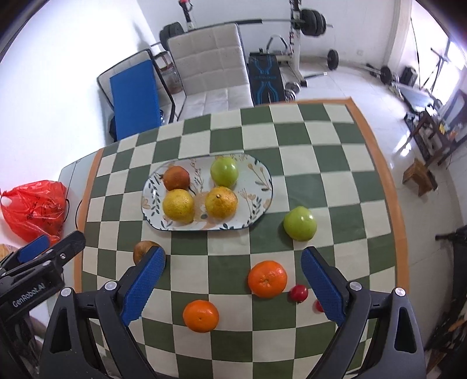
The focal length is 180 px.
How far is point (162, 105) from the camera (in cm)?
95.3
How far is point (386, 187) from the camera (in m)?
0.30
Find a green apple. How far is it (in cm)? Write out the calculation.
Location: (300, 223)
Endpoints: (285, 232), (314, 218)
Size in pixels = sqrt((314 - 285)^2 + (232 - 218)^2) = 32 px
Real size: about 5.3 cm
Depth = focal length * real size / size in pixels = 180 * 5.3 / 32 = 29.8 cm
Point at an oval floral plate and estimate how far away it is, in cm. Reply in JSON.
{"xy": [259, 180], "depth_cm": 34.2}
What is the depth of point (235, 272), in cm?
30.3
